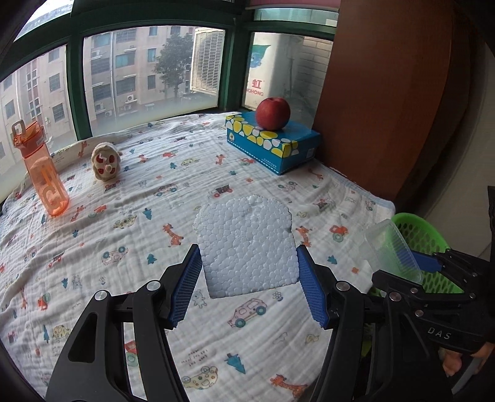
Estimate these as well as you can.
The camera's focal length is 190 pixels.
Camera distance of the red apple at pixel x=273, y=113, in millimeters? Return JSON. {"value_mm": 407}
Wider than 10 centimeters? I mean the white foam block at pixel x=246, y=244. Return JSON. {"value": false}
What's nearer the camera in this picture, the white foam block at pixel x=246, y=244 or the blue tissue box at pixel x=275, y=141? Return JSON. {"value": "white foam block"}
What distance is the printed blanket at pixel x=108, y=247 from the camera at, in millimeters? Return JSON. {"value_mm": 248}
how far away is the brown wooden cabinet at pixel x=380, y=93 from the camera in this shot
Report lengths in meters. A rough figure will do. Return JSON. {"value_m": 0.31}
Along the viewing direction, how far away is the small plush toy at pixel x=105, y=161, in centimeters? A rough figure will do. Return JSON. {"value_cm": 33}
